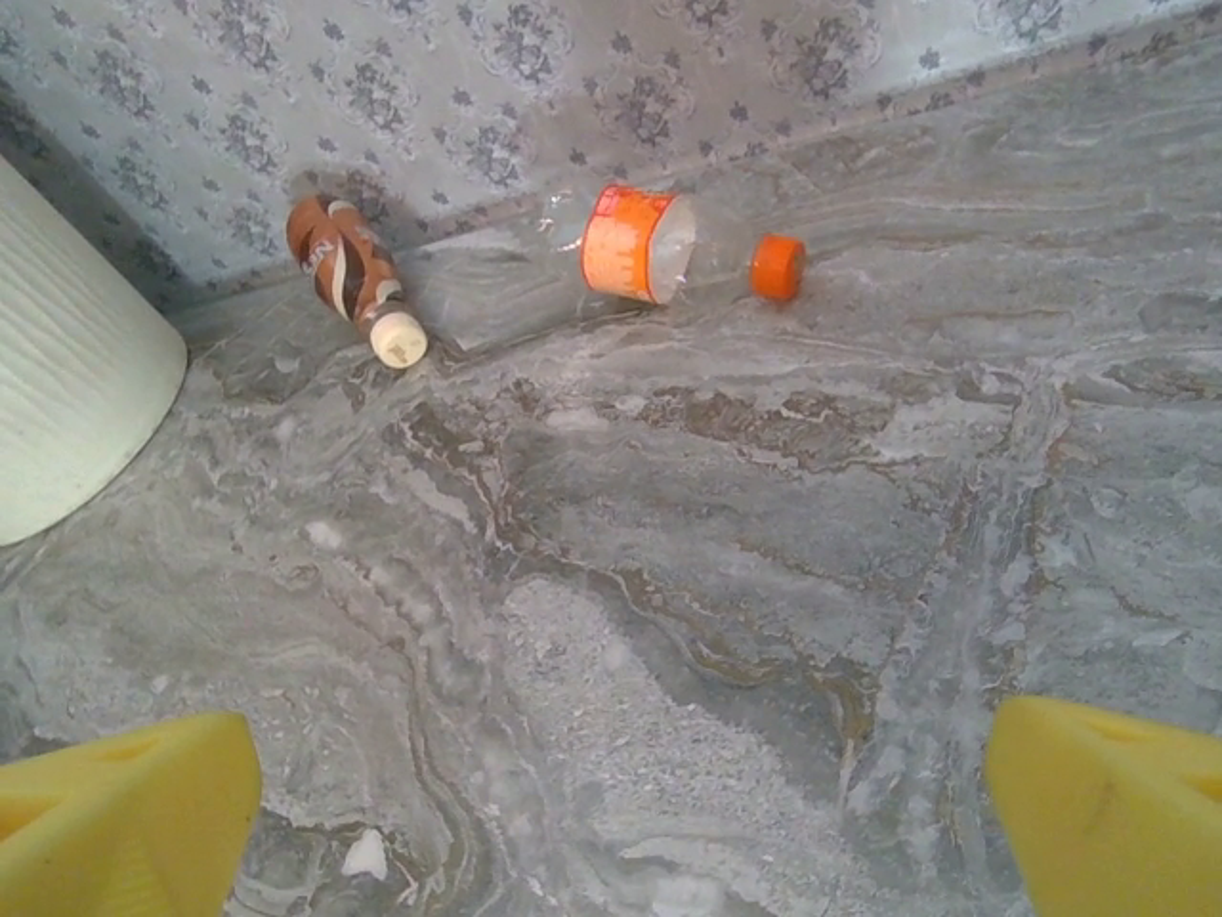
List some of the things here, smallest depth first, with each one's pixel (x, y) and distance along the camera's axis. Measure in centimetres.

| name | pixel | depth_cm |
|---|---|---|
| clear plastic bottle | [621, 239] | 39.0 |
| brown bottle | [352, 272] | 48.2 |
| white ribbed bin | [90, 371] | 50.5 |

